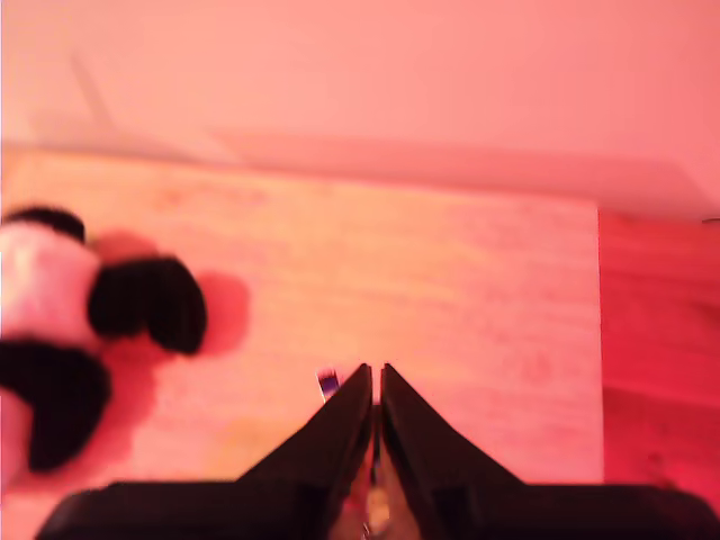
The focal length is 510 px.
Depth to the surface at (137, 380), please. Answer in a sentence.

The surface at (137, 380) lies at roughly 12.3 in from the camera.

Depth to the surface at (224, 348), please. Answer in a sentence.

The surface at (224, 348) lies at roughly 12.6 in from the camera.

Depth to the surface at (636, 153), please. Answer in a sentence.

The surface at (636, 153) lies at roughly 18.6 in from the camera.

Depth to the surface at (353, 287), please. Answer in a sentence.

The surface at (353, 287) lies at roughly 13.2 in from the camera.

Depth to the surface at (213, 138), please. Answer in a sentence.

The surface at (213, 138) lies at roughly 22.6 in from the camera.

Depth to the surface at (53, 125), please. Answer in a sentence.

The surface at (53, 125) lies at roughly 24.3 in from the camera.

